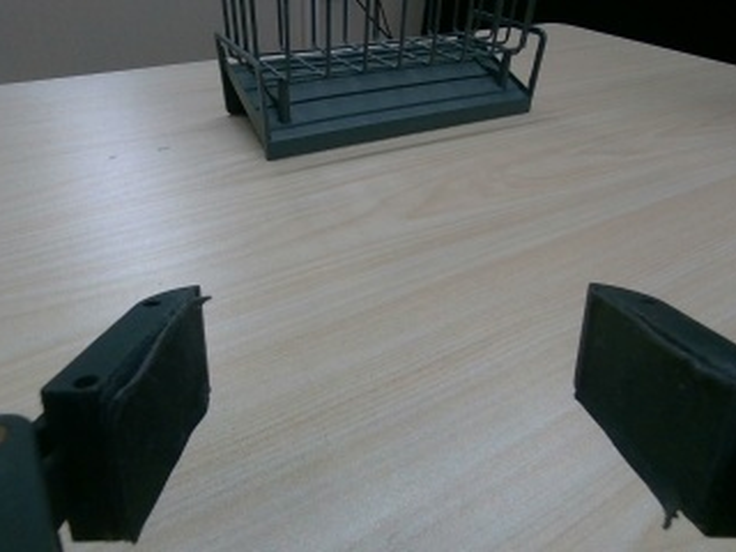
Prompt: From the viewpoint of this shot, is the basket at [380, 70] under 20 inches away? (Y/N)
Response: Y.

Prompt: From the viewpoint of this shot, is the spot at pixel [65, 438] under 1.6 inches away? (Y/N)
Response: N.

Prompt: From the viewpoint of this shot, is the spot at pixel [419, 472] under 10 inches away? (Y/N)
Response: Y.

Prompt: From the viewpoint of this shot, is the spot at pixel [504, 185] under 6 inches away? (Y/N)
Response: N.

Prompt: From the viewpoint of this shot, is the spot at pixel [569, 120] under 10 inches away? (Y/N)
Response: N.

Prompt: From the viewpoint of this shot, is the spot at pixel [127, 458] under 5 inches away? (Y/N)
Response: Y.

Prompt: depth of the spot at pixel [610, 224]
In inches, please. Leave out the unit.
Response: 12.2

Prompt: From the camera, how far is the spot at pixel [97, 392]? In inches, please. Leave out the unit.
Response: 2.5

